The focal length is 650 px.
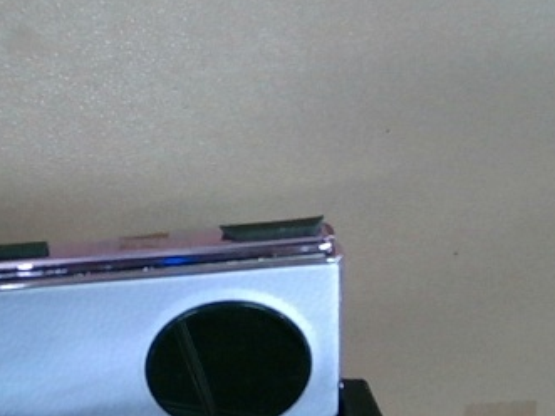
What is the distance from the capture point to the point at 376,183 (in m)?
0.21

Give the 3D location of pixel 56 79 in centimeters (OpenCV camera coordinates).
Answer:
(-6.1, -3.5, 17.1)

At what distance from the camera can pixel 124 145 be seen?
180mm

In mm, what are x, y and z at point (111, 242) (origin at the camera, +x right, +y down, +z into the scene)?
(-33, 7, 126)

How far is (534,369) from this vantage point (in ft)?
0.79

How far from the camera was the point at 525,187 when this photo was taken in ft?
0.77

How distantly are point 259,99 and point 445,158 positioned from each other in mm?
68

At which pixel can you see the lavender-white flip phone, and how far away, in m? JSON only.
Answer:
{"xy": [156, 391], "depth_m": 0.129}

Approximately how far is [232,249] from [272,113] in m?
0.08

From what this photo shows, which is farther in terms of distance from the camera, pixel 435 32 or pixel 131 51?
pixel 435 32

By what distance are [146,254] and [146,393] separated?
29 millimetres

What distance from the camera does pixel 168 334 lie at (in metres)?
0.12

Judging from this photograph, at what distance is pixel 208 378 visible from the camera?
0.13 metres

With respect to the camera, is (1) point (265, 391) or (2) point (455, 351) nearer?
(1) point (265, 391)

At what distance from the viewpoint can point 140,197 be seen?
183mm

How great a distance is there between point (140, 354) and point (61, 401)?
0.02m

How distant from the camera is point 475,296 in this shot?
0.753ft

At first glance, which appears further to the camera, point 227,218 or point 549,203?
point 549,203
